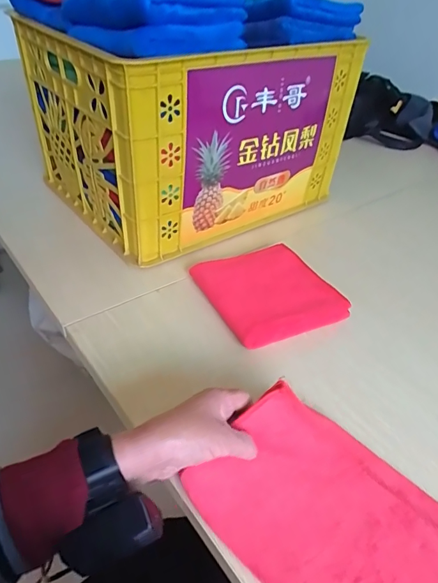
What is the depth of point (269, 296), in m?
0.598
